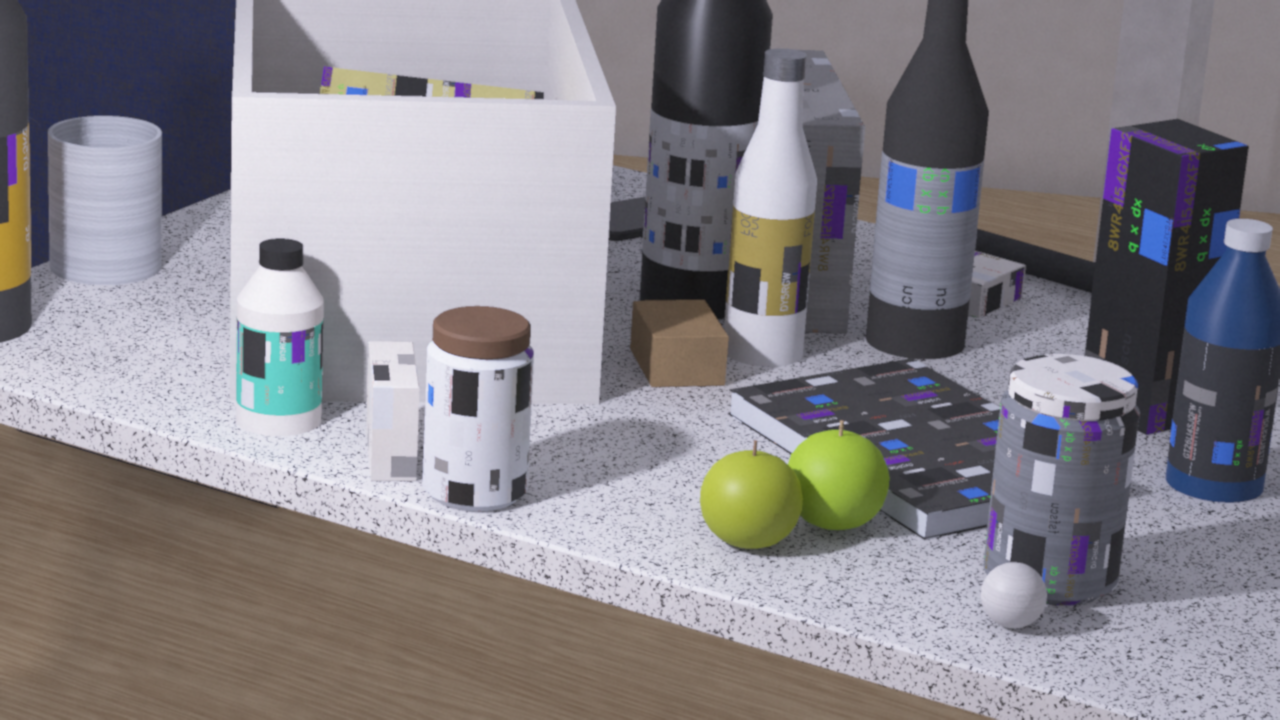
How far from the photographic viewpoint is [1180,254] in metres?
2.08

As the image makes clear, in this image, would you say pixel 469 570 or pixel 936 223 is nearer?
pixel 936 223

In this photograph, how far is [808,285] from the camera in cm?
221.8

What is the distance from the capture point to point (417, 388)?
6.401 feet

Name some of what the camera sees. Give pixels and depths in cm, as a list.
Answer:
- box (678,343): 215.0 cm

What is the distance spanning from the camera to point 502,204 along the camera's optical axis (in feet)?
6.76

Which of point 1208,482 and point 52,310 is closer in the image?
point 1208,482

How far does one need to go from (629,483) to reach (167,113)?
172.5cm

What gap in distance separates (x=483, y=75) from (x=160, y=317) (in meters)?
0.35

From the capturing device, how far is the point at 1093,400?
1803mm

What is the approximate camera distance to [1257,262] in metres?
1.98

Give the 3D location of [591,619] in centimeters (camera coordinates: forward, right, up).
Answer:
(343.9, -5.6, -29.9)

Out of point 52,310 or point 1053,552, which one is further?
point 52,310

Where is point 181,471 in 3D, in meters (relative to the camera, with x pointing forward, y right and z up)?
(2.029, -0.312, -0.076)

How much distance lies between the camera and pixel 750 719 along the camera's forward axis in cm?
323.1

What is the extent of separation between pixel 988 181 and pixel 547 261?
3097 millimetres

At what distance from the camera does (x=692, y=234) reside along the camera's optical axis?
2.27 metres

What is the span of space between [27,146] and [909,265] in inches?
25.61
